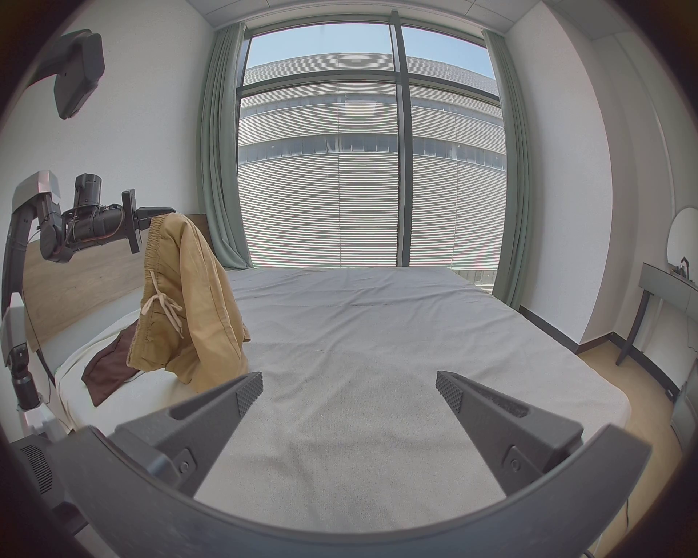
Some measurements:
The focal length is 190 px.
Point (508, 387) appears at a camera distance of 0.3 m.
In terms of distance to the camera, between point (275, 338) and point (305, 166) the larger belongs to point (305, 166).
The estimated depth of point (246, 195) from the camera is 1.4 m.
